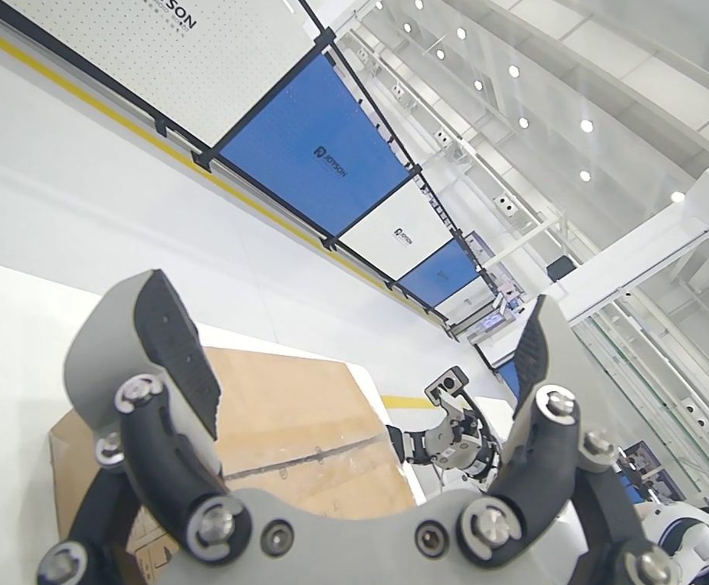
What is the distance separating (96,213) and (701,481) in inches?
330.50

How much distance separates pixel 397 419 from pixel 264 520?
105.46 inches

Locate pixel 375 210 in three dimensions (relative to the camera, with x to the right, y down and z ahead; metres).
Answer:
(0.206, -0.772, 3.427)

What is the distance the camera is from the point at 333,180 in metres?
2.941

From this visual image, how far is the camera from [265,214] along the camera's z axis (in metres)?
2.761

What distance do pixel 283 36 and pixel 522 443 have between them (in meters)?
2.432

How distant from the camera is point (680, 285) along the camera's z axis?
6509mm

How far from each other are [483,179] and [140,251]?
22.456 ft

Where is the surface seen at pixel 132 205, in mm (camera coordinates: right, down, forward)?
(-1005, -396, 1619)

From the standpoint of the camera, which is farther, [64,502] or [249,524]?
[64,502]

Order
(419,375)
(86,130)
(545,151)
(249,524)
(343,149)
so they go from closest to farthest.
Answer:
(249,524), (86,130), (343,149), (419,375), (545,151)

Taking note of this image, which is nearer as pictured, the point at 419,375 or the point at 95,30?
the point at 95,30

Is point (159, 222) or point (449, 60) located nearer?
point (159, 222)

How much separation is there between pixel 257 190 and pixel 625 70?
5.357 meters

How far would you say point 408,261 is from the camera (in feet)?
14.110

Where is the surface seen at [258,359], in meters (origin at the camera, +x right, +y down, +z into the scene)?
(-0.102, 0.072, 0.395)

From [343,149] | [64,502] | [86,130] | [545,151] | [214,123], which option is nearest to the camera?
[64,502]

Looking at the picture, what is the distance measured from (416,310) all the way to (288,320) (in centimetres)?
305.1

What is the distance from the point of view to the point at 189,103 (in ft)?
6.794

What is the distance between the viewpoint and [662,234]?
4.903 meters

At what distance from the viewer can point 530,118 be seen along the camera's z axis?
21.800 feet

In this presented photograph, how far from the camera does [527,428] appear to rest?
0.268 feet

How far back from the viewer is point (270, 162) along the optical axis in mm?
2601
